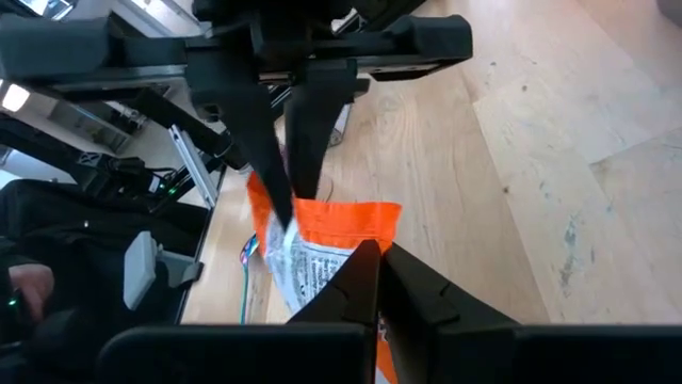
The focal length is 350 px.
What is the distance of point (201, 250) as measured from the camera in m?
0.511

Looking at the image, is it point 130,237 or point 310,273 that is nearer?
point 310,273

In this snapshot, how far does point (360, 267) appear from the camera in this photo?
0.083m

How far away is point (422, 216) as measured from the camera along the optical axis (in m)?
0.256

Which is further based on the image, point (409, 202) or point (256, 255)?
point (256, 255)

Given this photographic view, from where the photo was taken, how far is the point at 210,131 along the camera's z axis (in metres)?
0.598

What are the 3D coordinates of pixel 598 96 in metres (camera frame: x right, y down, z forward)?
(0.156, -0.060, 0.208)

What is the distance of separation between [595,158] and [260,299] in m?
0.300

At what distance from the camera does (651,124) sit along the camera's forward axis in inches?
7.11

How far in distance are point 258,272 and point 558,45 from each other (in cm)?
33.8

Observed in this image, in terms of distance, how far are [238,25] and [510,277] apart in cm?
18.4

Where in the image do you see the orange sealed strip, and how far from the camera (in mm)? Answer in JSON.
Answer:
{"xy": [357, 226], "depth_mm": 112}

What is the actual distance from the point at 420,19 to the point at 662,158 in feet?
0.457

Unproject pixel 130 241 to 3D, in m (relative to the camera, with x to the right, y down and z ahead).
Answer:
(-0.628, 0.140, 1.012)

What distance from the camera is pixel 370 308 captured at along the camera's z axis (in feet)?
0.206

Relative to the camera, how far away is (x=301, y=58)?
0.474 ft

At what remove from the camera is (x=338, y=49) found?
0.150 m

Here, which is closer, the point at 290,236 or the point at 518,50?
the point at 290,236
